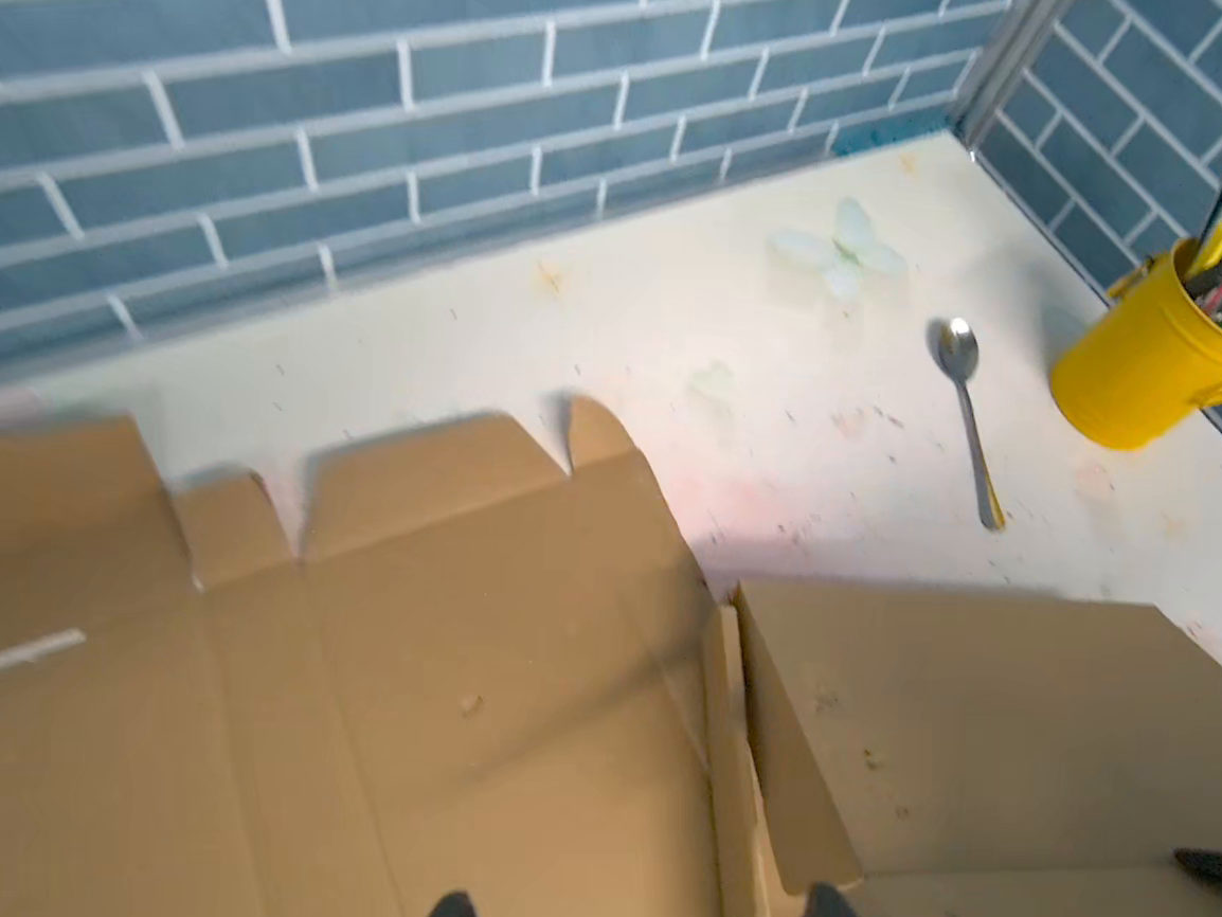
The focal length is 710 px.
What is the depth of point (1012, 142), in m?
0.73
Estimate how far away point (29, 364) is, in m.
0.42
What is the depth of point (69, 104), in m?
0.34
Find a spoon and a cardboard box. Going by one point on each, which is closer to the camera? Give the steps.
Spoon: at (953, 331), depth ≈ 55.4 cm
Cardboard box: at (156, 755), depth ≈ 33.3 cm
Comparison: 33.3 < 55.4
Answer: cardboard box
